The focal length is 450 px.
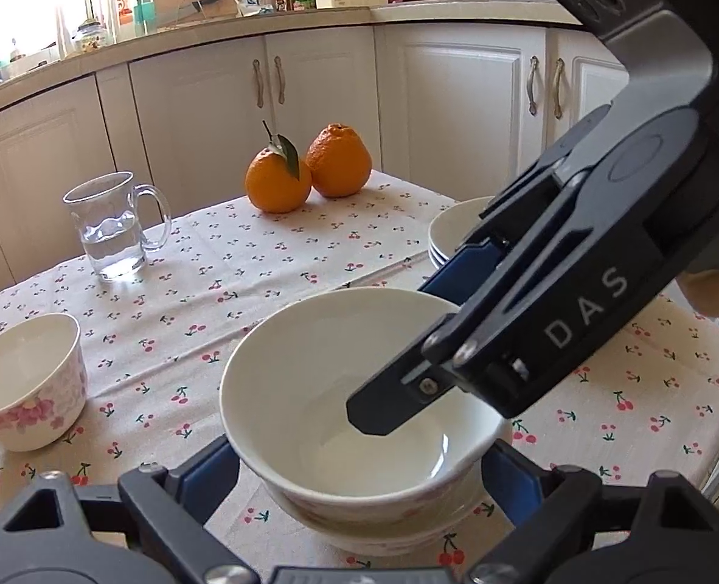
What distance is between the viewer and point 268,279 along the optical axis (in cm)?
40.2

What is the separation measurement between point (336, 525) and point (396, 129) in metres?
1.431

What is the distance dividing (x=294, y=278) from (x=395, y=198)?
214 mm

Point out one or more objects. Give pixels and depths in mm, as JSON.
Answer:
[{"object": "white bowl", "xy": [343, 365], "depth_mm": 194}, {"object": "cherry-print tablecloth", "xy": [246, 268], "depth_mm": 425}]

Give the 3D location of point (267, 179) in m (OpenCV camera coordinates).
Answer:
(-0.105, -0.131, 0.505)

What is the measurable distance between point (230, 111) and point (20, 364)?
1.052m

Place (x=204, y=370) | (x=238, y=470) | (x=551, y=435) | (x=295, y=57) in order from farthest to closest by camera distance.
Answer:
(x=295, y=57) > (x=204, y=370) > (x=551, y=435) > (x=238, y=470)

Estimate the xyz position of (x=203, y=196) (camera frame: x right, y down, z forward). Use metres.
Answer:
(-0.441, -0.279, 1.221)

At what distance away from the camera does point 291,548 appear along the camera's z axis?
18.8 centimetres

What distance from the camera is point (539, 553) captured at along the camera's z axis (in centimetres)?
6.0

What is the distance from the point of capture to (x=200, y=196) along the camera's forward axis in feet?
3.988

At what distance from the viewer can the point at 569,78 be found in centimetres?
85.3

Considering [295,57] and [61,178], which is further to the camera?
[295,57]

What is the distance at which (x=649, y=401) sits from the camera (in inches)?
9.65

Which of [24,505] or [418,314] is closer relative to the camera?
[24,505]

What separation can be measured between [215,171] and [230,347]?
3.324 ft

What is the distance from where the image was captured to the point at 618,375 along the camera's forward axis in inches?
10.60

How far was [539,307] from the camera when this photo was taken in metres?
0.084
